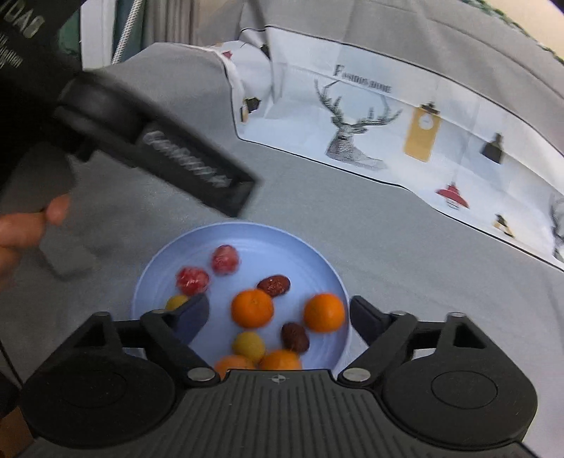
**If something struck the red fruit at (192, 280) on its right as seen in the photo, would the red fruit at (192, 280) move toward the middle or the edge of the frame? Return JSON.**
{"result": "the edge"}

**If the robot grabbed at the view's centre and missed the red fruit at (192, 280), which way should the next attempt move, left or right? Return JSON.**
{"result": "left"}

